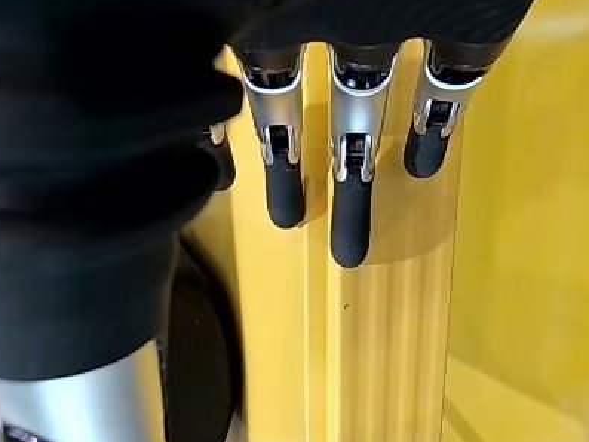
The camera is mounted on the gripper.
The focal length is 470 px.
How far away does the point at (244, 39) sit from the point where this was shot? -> 8.0 centimetres
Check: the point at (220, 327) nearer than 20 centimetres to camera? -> nope
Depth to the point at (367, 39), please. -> 7.8 centimetres
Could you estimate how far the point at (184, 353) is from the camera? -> 23.4 centimetres
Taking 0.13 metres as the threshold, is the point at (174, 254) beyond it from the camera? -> nope
